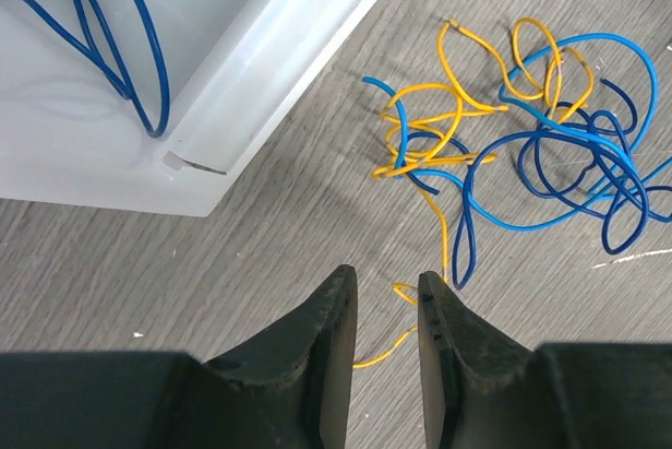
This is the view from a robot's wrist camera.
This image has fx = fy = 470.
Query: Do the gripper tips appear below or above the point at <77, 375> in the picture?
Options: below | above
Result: above
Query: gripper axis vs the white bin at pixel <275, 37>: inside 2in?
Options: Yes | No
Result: No
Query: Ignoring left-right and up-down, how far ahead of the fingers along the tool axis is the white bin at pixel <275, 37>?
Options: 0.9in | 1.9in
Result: 0.9in
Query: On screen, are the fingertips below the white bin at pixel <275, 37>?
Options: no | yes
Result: yes
